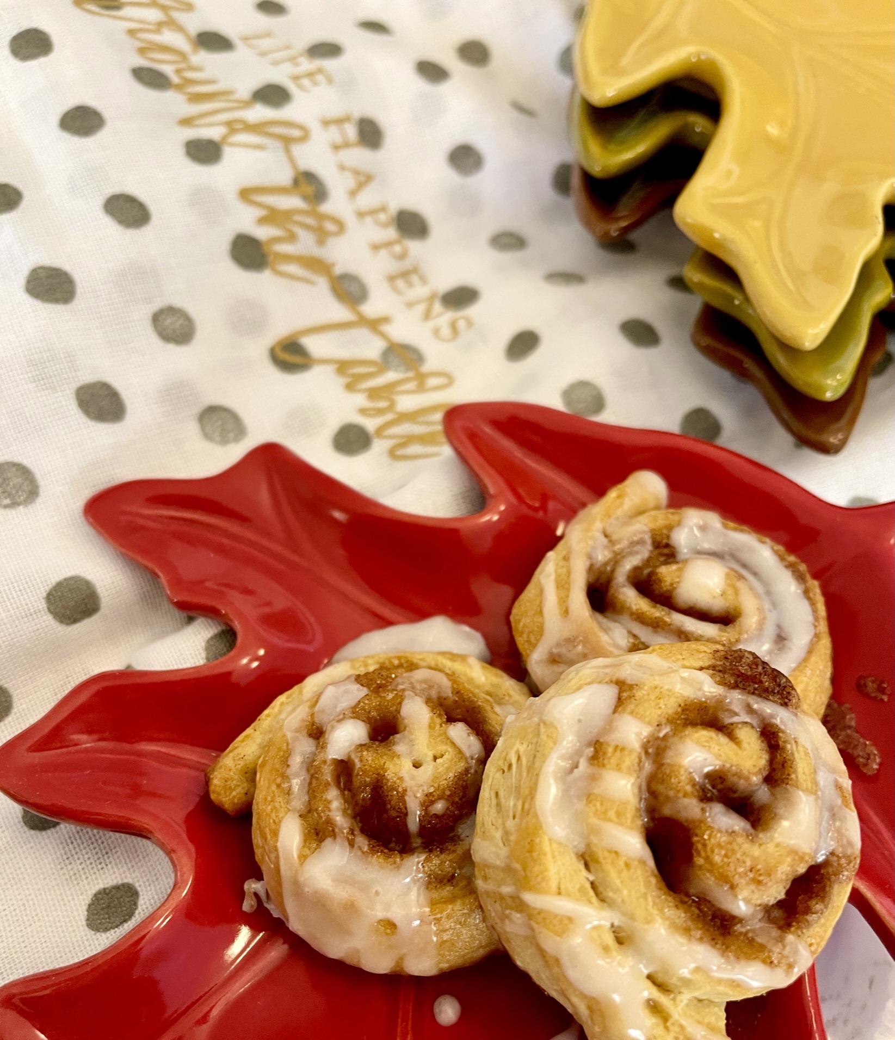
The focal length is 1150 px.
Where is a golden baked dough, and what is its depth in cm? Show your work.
Position in the image: (374, 806)
Edges: (364, 965), (383, 656)
Size in the image = sqrt((383 - 364)^2 + (965 - 656)^2) = 310 px
Actual size: about 5.5 cm
Depth = focal length * actual size / size in the image = 1150 * 5.5 / 310 = 20.4 cm
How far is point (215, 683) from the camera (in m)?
0.228
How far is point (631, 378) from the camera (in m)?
0.302
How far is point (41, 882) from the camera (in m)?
0.224
